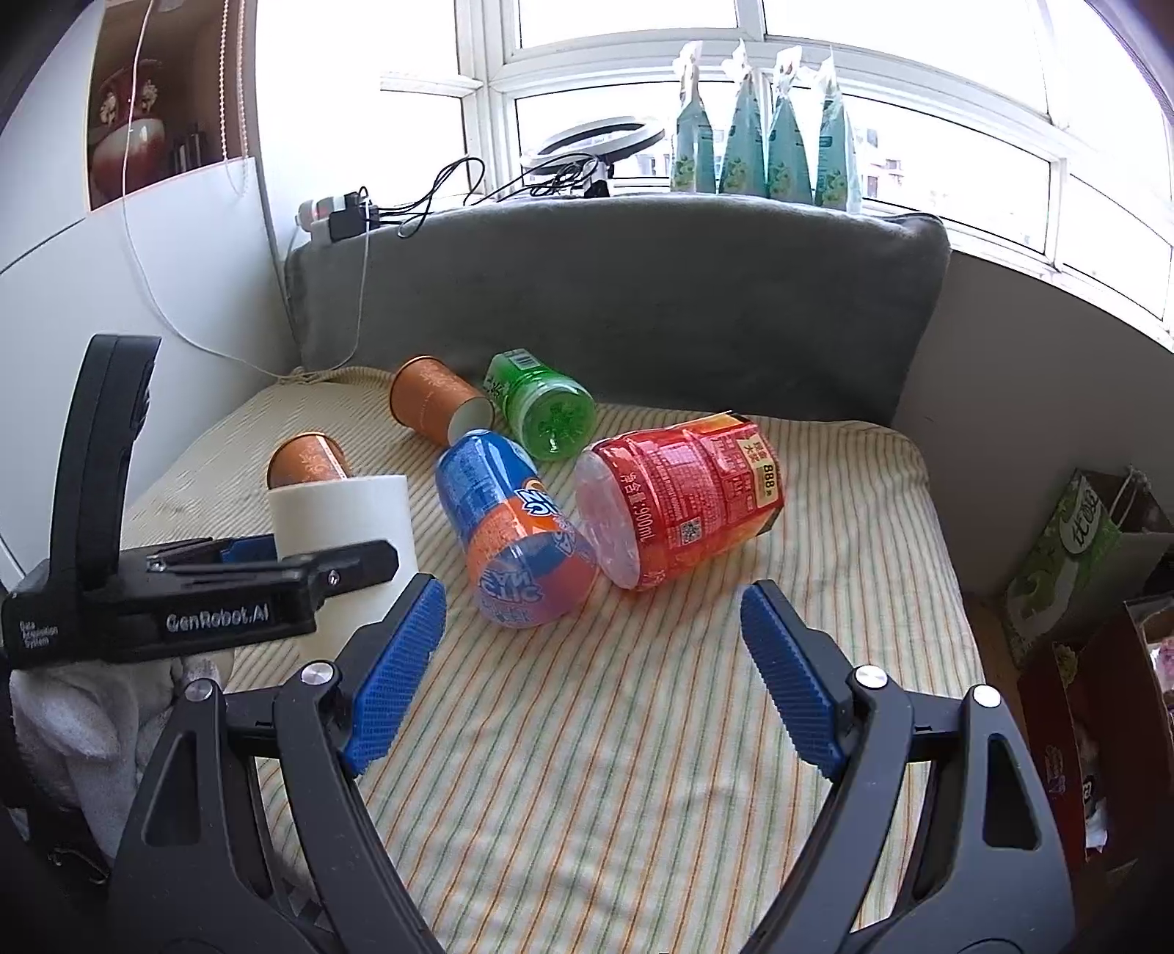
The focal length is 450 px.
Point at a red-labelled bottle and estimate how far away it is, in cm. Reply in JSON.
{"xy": [683, 507], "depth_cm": 21.2}
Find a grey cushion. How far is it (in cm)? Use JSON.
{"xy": [624, 294], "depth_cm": 41.7}
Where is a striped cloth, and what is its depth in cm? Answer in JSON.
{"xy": [661, 808], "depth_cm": 14.8}
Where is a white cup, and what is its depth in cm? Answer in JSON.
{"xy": [345, 529], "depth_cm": 16.6}
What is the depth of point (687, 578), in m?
0.254
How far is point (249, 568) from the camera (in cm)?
11.4
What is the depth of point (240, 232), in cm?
48.1
